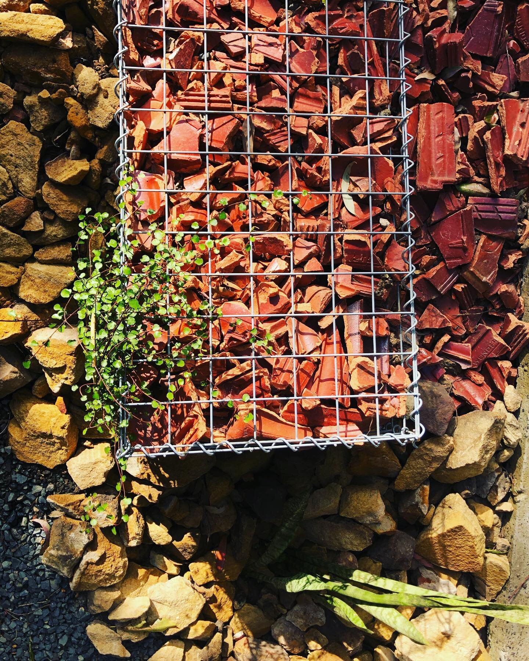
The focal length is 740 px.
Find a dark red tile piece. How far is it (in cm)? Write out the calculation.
Position in the image: (455, 237)
Endpoints: (453, 267), (456, 211)
Apparent size = √((456 - 453)² + (267 - 211)²) = 56 px
Physical size ≈ 11.2 cm
Distance = focal length · physical size / apparent size = 740 · 11.2 / 56 = 148.0 cm
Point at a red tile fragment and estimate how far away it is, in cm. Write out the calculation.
Position in the image: (436, 147)
Endpoints: (434, 190), (437, 103)
Apparent size = √((437 - 434)² + (190 - 103)²) = 87 px
Physical size ≈ 16.8 cm
Distance = focal length · physical size / apparent size = 740 · 16.8 / 87 = 142.9 cm
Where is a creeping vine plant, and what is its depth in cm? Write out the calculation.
Position in the image: (138, 310)
Endpoints: (122, 479), (133, 178)
Apparent size = √((133 - 122)² + (479 - 178)²) = 301 px
Physical size ≈ 50.4 cm
Distance = focal length · physical size / apparent size = 740 · 50.4 / 301 = 123.9 cm
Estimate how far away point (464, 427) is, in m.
1.512
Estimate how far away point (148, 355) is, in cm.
121.3
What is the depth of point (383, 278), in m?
1.328
